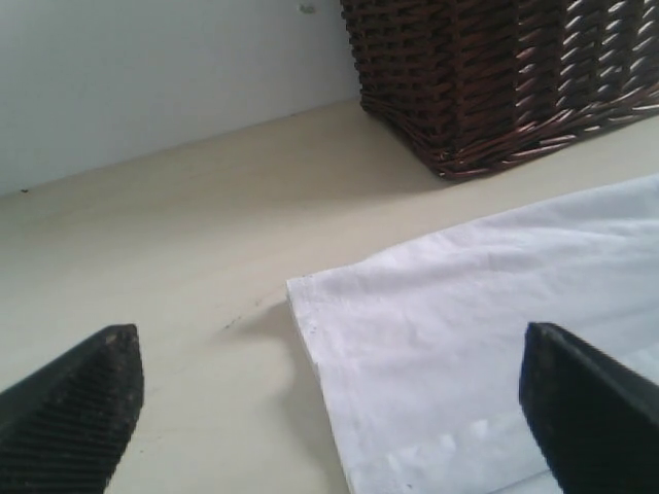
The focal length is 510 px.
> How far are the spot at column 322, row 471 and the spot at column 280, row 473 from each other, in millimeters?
about 23 millimeters
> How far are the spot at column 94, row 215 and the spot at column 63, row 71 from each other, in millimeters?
about 173 millimeters
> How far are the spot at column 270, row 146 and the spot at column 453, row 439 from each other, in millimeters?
about 421 millimeters
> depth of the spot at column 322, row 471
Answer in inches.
about 10.6 inches
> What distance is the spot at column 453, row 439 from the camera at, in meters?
about 0.269 meters
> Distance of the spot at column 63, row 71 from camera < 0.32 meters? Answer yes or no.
no
